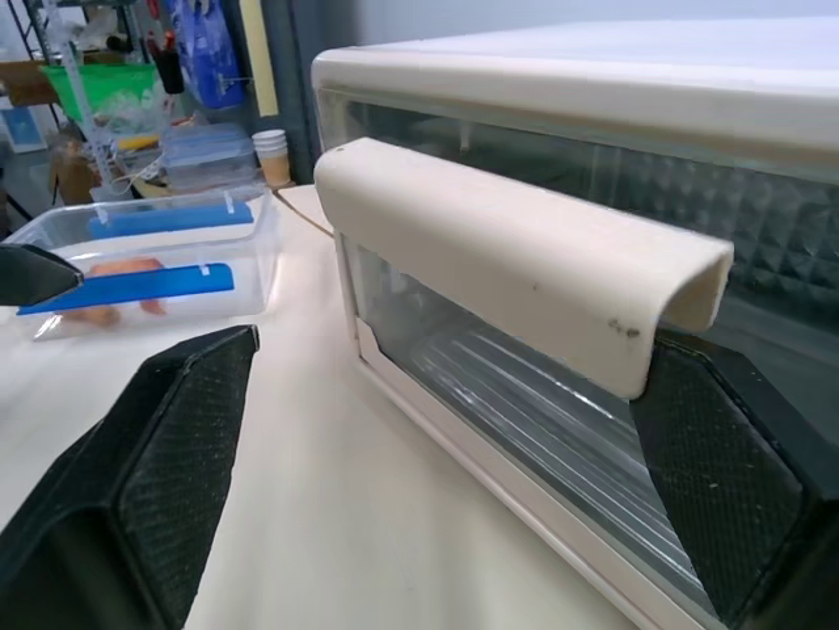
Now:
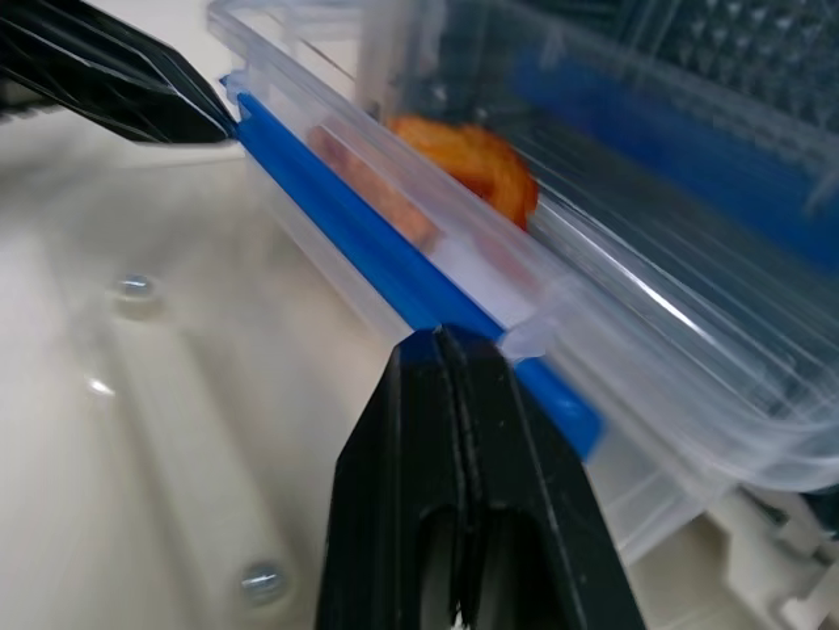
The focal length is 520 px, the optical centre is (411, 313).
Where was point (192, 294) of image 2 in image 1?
[259, 516]
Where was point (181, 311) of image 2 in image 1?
[251, 535]
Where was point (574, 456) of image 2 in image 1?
on the gripper
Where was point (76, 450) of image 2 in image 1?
out of view
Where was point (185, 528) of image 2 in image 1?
out of view
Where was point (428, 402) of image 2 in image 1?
on the gripper
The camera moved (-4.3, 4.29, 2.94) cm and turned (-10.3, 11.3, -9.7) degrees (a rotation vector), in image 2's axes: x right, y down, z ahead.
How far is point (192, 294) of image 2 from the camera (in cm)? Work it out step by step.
Match in image 1: (259, 516)
Lens distortion: small
Without the rotation = (259, 516) rotated by (10.3, -11.3, 9.7) degrees = (124, 389)
Parallax in y = 389 - 294 = 95 px
Pixels from centre = 389 - 313 = 76 px
Depth = (focal length × move down - pixels from centre × move ahead) / parallax = (520 × 4.29 - 76 × 2.94) / 95 = (2230.8 - 223.44) / 95 = 2007.36 / 95 = 21.1 cm
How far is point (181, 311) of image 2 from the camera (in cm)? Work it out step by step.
Match in image 1: (251, 535)
Lens distortion: small
Without the rotation = (251, 535) rotated by (10.3, -11.3, 9.7) degrees = (113, 407)
Parallax in y = 407 - 311 = 96 px
Pixels from centre = 407 - 313 = 94 px
Depth = (focal length × move down - pixels from centre × move ahead) / parallax = (520 × 4.29 - 94 × 2.94) / 96 = (2230.8 - 276.36) / 96 = 1954.44 / 96 = 20.4 cm
